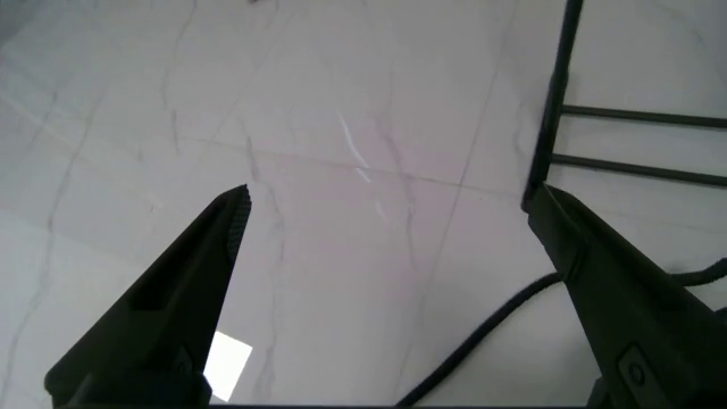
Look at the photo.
Give me the range from the camera to point (209, 111).
Around 1.237 m.
Please report the distance between the lens and point (19, 303).
Its depth is about 1.061 m.
camera to point (327, 194) distance pls
It's about 0.950 m away.
What depth would a depth sensor at the camera report for point (55, 276)?
Somewhere near 1.074 m.
